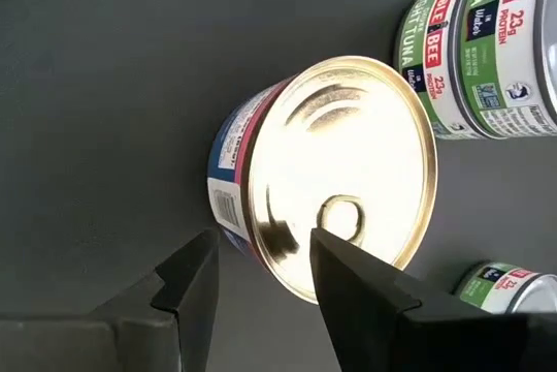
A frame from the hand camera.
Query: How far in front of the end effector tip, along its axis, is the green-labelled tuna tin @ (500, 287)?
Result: 7.4 centimeters
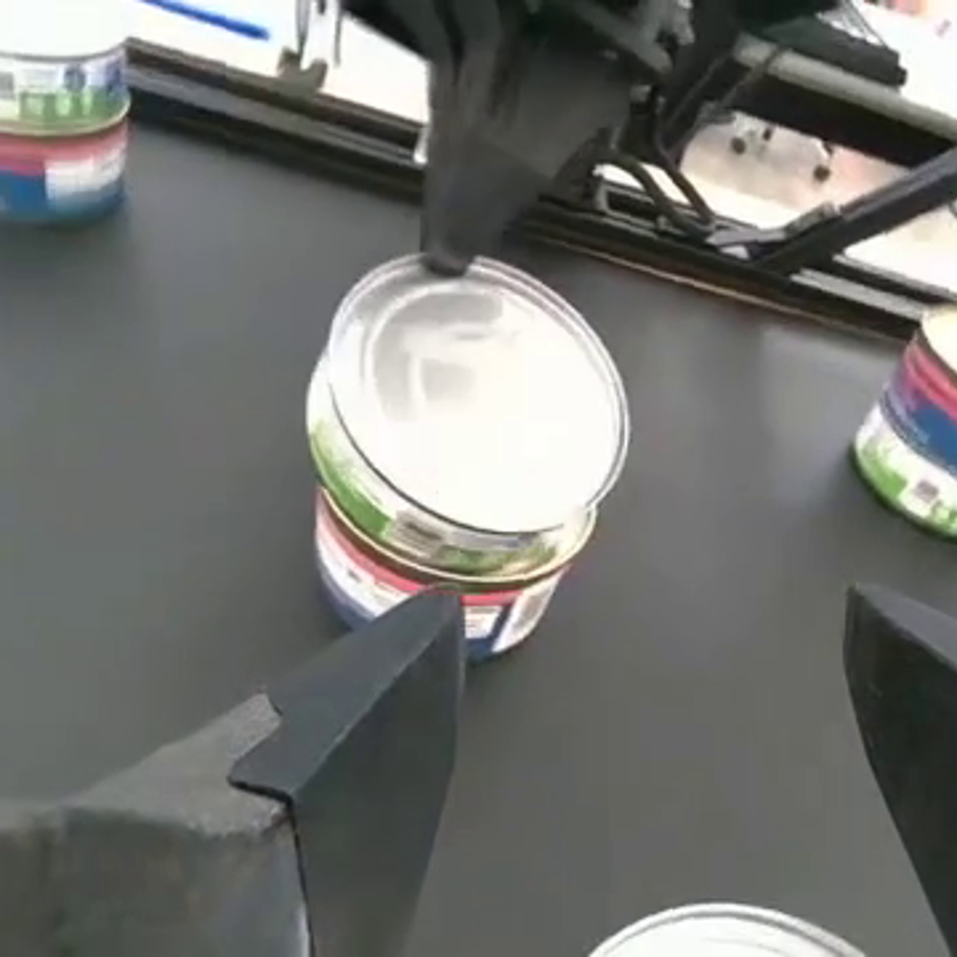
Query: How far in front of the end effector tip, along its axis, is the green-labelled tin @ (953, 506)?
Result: 26.7 centimeters
